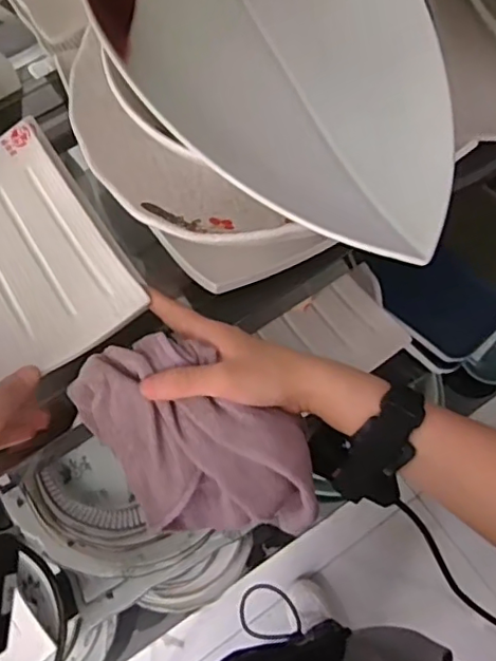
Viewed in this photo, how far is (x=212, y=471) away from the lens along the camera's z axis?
1.332ft

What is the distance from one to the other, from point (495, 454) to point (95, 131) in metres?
0.392

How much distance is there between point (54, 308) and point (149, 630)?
102.3 centimetres

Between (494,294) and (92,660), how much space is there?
0.963 m

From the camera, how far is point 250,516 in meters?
0.417

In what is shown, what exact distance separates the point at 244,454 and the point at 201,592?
2.679 feet

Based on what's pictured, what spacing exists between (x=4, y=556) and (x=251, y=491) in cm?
16.4

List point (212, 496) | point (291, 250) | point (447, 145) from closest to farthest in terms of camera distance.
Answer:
point (447, 145), point (212, 496), point (291, 250)

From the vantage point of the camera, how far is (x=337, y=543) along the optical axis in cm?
135.7

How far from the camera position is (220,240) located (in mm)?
455

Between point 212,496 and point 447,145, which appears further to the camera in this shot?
point 212,496

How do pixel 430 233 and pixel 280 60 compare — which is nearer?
pixel 430 233

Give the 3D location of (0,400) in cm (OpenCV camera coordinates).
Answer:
(-16.4, 4.7, 40.3)

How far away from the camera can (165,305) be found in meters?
0.441

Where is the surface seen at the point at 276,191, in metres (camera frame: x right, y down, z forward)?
(0.017, -0.084, 0.377)

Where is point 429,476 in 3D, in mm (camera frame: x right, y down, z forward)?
(116, 94, 405)

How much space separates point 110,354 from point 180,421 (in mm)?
65

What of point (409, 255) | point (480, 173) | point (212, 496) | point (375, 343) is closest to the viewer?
point (409, 255)

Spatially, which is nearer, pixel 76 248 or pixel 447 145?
pixel 447 145

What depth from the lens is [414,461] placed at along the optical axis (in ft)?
1.332

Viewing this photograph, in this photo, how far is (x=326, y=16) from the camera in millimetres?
462

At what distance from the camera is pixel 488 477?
39.2 cm

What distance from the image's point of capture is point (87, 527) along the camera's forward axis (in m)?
0.642
